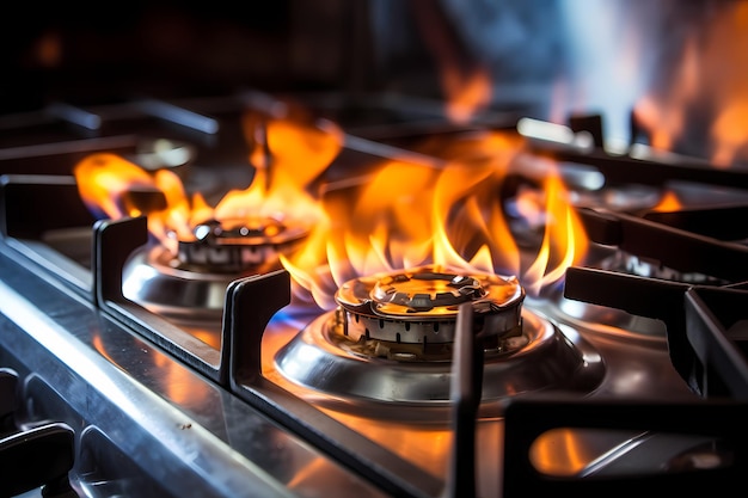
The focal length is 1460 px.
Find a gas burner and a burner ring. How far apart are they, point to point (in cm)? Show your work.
Gas burner: pixel (421, 340), depth ~ 57.7 cm
Burner ring: pixel (427, 306), depth ~ 59.1 cm
Offset in the image plane ~ 1.3 cm
Depth offset = 59.1 - 57.7 = 1.4 cm
Distance = sqrt(offset in the image plane**2 + depth offset**2) = sqrt(1.3**2 + 1.4**2) = 1.9 cm
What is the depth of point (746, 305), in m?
0.55
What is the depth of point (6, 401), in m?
0.62
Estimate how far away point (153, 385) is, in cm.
57.7
